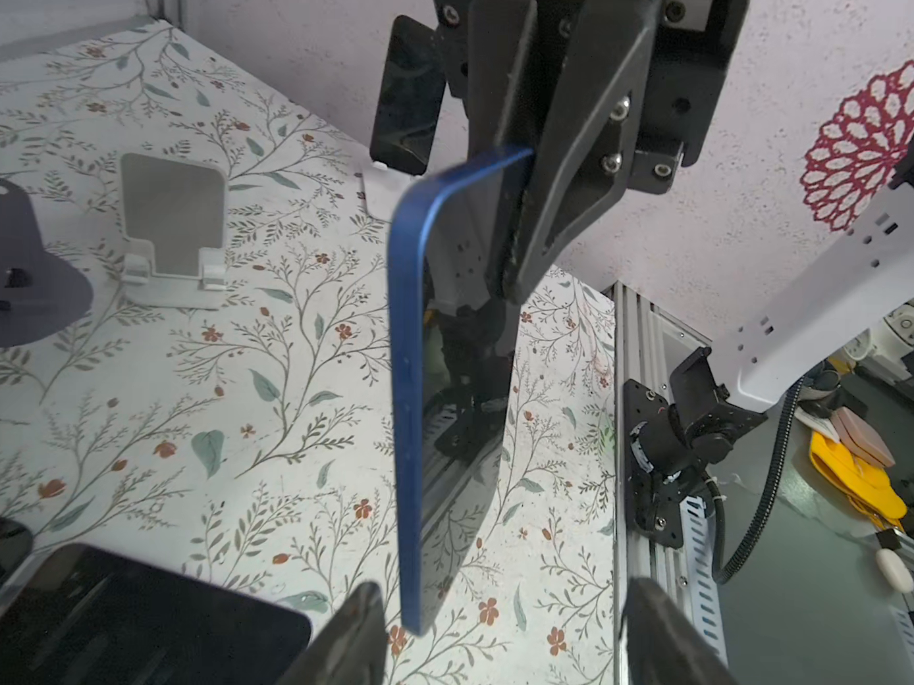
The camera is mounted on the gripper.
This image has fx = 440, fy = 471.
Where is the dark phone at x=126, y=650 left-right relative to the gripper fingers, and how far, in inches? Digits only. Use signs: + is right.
-8.1
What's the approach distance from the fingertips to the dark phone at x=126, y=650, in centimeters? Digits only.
8.6
